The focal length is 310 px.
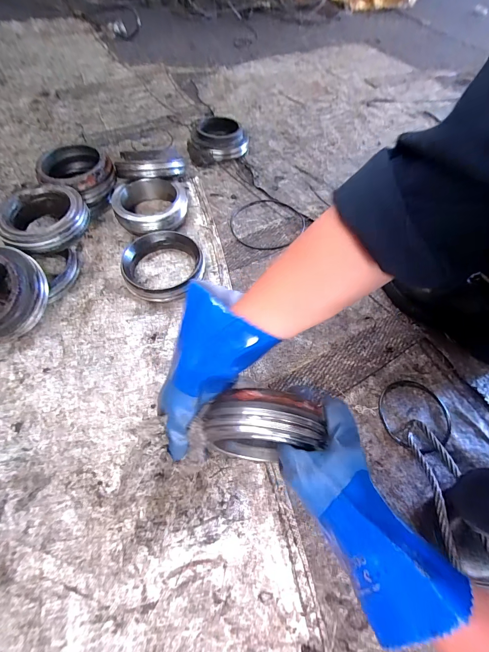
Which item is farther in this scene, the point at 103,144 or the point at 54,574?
the point at 103,144

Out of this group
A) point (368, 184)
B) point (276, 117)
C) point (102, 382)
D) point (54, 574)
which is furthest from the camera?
point (276, 117)

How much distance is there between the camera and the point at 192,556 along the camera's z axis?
0.38 m

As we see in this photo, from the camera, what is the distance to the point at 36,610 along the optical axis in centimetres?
34.7

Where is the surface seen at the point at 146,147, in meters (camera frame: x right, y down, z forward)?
(-0.275, -0.504, 0.867)

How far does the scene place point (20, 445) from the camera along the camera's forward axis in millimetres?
438

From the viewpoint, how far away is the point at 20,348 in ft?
1.69

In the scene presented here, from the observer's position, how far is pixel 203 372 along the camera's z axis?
1.101 ft

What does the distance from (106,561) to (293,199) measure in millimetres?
759

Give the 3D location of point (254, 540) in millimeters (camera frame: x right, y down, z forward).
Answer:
(13, 273, 392)

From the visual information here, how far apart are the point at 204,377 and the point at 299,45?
1569 millimetres

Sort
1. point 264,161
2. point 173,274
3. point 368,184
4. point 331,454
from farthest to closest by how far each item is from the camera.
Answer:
point 264,161 → point 173,274 → point 331,454 → point 368,184

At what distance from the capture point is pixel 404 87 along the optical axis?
1073 mm

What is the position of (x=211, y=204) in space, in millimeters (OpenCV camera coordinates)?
(-78, -284, 718)

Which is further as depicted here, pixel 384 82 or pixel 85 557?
pixel 384 82

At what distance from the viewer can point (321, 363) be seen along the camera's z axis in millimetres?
523

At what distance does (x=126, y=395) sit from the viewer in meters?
0.48

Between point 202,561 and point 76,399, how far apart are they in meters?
0.29

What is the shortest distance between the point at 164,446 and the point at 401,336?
1.466ft

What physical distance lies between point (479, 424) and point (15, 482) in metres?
0.68

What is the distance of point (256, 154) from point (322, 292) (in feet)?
2.35

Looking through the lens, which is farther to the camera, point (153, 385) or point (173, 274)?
point (173, 274)

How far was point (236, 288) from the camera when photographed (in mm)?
603
